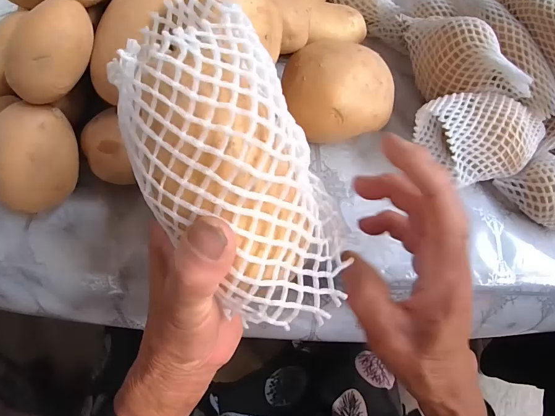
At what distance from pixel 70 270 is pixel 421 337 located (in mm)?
256

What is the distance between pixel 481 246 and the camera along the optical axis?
304 millimetres

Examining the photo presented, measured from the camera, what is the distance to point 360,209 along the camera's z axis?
310mm

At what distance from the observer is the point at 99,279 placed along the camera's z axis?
0.270 metres

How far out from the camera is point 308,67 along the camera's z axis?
289mm

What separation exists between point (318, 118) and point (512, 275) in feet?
0.720

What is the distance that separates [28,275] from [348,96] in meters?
0.302

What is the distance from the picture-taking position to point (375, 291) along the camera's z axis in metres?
0.190

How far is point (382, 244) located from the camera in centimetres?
29.3

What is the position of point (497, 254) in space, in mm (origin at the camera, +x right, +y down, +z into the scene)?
(201, 33, 300)

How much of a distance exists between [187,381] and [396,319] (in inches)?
4.75

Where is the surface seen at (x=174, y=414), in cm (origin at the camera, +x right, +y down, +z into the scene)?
(-6.1, 12.6, 20.2)

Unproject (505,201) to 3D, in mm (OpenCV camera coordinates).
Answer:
(231, -16, 335)

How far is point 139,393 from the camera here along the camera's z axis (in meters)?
0.189

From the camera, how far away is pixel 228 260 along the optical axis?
0.152 metres

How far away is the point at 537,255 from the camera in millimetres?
302
